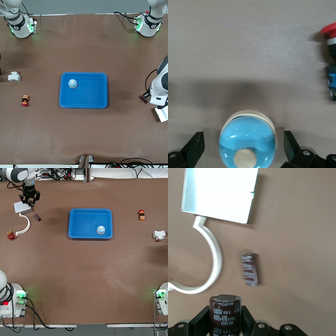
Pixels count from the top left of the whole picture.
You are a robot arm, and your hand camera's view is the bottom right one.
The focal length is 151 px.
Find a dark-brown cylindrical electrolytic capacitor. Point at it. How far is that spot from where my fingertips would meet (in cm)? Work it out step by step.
Where the fingertips would meet: pixel (225, 317), depth ≈ 16.4 cm
Dark-brown cylindrical electrolytic capacitor: pixel (225, 310), depth ≈ 12.8 cm
Ahead = object depth − fingertip depth = 12.8 − 16.4 = -3.6 cm
Right of the fingertips ≈ 0.2 cm
Down from the fingertips ≈ -2.0 cm
Distance = √(ahead² + right² + down²) = √((-3.6)² + 0.2² + (-2.0)²) = 4.1 cm
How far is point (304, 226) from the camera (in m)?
0.270
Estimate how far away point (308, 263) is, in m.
0.281
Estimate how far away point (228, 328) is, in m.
0.128
